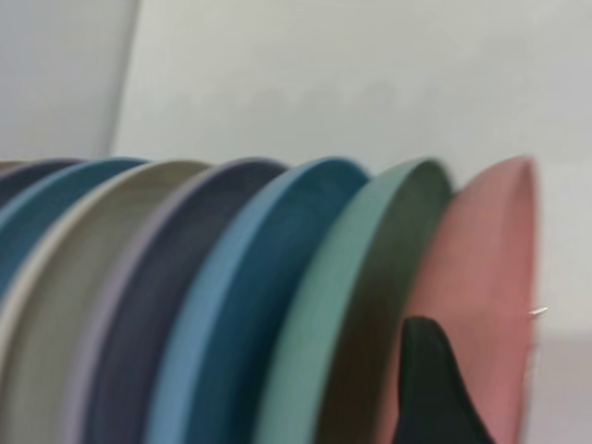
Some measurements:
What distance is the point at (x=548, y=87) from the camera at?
33.2 centimeters
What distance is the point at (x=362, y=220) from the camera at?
17.8 centimeters
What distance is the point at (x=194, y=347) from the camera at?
16.3 centimeters
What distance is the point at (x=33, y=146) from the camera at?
44.3 centimeters
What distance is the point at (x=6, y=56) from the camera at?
41.7 centimeters
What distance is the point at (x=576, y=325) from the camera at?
30.9 centimeters
